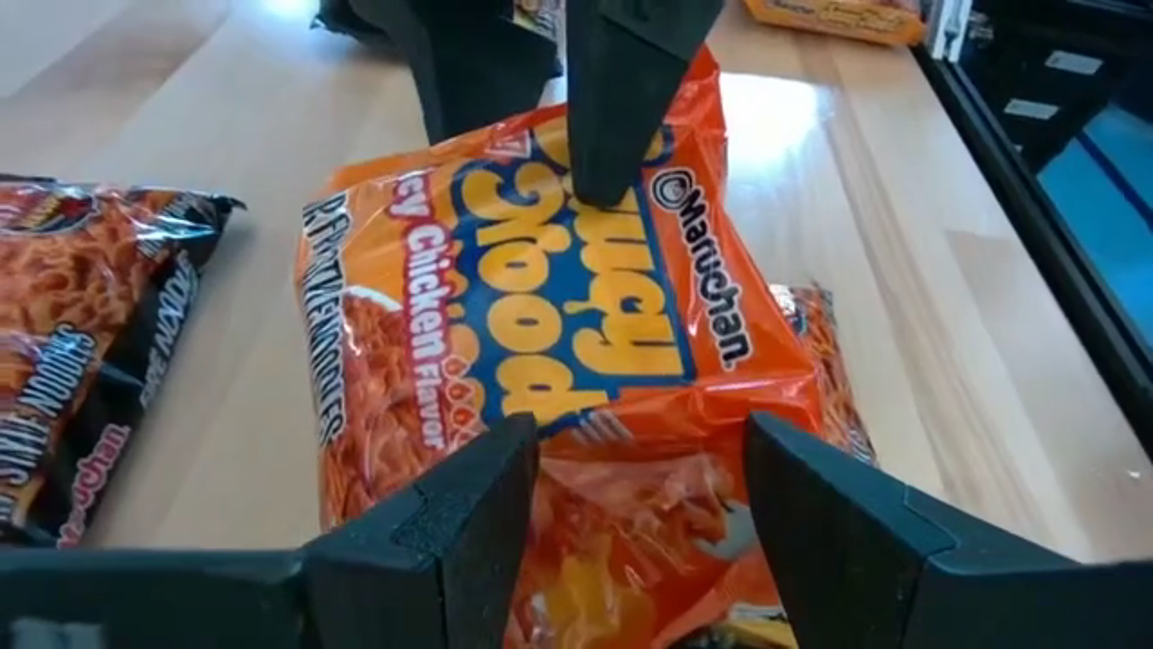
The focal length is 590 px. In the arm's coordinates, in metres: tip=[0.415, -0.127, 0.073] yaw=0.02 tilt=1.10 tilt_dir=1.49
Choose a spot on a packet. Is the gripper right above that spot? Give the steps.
Packet: pixel (543, 343)
Where the gripper would land: (635, 432)
Offset right in the picture ≈ -0.019 m
Offset up in the picture ≈ 0.016 m
Picture right, in the arm's axes = (cos(yaw), sin(yaw)) = (cos(0.02), sin(0.02)) = (1.000, 0.020)
Picture up, in the arm's axes = (-sin(yaw), cos(yaw)) = (-0.020, 1.000)
Move = offset right * picture right + offset up * picture up = -0.019 * (1.000, 0.020) + 0.016 * (-0.020, 1.000) = (-0.019, 0.016) m
Goal = tip + move = (0.415, -0.127) + (-0.019, 0.016) = (0.396, -0.111) m
Length of the move = sqrt((-0.019)^2 + 0.016^2) = 0.025 m
Lined up (within 0.02 m)? 0.025 >= 0.02, so no
